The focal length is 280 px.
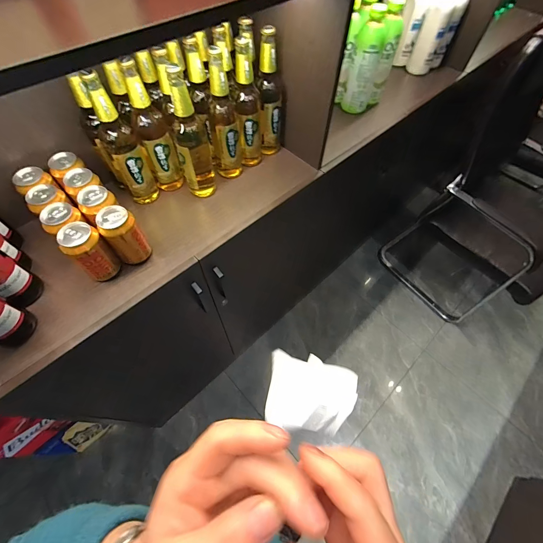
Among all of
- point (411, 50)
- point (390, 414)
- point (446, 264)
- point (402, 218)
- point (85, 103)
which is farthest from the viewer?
point (402, 218)

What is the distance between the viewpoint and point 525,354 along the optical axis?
4.662 feet

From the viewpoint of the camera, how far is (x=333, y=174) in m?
1.14

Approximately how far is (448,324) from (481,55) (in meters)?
1.22

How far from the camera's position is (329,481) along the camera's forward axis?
0.14m

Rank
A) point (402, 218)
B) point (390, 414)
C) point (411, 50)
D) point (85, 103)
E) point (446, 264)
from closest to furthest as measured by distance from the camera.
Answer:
point (85, 103)
point (411, 50)
point (390, 414)
point (446, 264)
point (402, 218)

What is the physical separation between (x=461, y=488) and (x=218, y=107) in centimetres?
160.5

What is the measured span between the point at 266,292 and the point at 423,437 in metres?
0.95

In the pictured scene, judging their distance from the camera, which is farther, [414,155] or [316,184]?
[414,155]

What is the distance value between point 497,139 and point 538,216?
1.698ft

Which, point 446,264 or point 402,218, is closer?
point 446,264

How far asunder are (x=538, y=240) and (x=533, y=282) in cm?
24.3

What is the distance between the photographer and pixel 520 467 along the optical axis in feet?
3.90

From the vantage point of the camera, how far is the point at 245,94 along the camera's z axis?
611mm

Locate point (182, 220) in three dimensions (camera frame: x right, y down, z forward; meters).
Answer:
(-0.213, -0.122, 0.669)

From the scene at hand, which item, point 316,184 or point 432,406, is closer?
point 316,184

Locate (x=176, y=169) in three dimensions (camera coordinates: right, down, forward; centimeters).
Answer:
(-22.5, -24.2, 66.0)

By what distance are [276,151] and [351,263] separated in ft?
3.58

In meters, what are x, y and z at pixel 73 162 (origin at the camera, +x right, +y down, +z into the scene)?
(-0.414, -0.229, 0.582)

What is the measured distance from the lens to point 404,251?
2.04 meters

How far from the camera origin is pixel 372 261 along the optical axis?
1701 millimetres

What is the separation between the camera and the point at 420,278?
1664 mm

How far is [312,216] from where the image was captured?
4.096 feet
